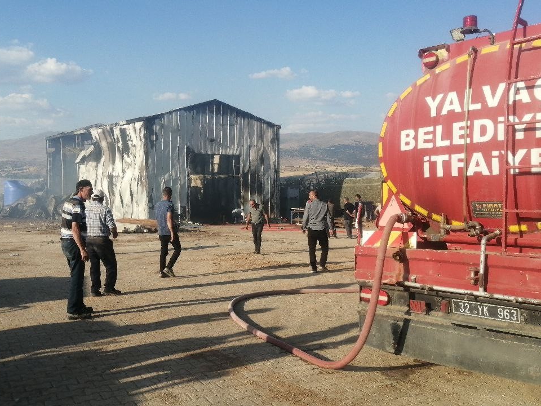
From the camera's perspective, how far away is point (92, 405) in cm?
433

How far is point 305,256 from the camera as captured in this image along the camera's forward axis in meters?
14.7

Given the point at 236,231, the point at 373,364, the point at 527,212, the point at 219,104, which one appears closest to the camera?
the point at 527,212

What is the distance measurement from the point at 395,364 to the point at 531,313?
5.27ft

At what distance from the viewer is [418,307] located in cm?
528

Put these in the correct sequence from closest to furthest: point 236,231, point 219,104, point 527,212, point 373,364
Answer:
point 527,212 → point 373,364 → point 236,231 → point 219,104

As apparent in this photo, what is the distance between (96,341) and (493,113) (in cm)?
496

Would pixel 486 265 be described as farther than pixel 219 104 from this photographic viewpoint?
No

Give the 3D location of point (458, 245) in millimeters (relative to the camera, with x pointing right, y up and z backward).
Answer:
(1869, -419, -5410)

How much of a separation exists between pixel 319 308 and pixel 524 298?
4.06m

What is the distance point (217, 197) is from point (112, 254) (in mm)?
20503

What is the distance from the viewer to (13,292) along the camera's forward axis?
9.22 m

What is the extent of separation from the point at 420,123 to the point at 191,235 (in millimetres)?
17624

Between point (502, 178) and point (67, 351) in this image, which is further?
point (67, 351)

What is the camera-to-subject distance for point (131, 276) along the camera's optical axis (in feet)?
36.6

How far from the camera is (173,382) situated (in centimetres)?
493

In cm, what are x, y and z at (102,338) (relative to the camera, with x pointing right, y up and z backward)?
(-207, -167, -637)

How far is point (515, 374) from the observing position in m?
4.66

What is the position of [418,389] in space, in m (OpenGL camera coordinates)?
(1.35, -1.71, -4.96)

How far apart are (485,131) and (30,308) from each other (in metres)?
6.83

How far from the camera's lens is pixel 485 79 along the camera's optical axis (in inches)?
191

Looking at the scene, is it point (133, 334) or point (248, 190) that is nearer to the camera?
point (133, 334)

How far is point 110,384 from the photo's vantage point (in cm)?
483
